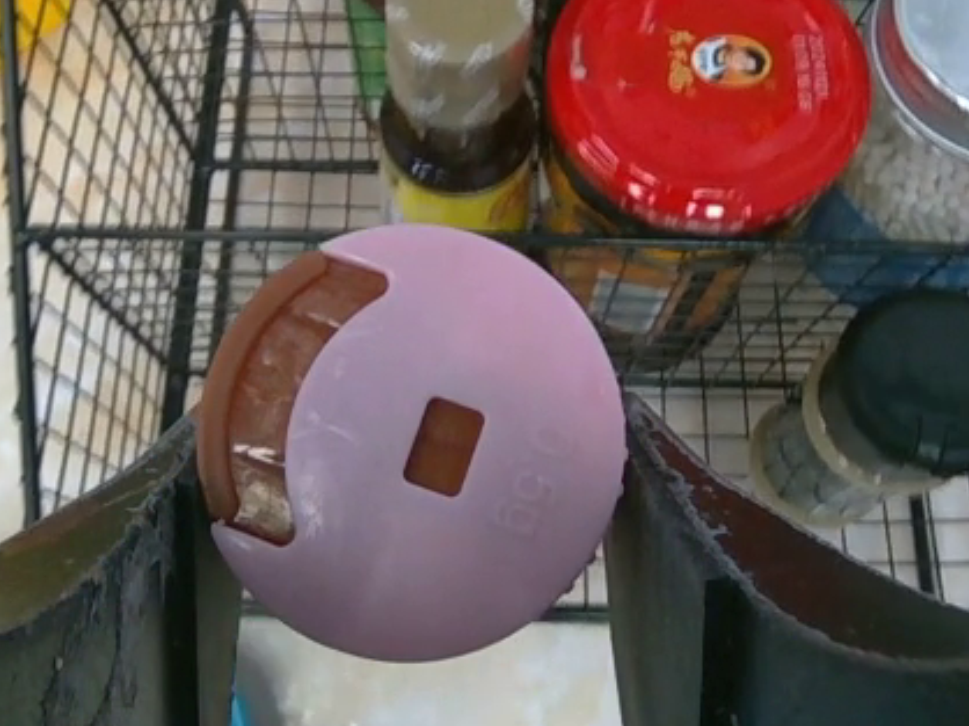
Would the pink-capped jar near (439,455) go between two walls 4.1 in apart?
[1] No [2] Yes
[2] Yes
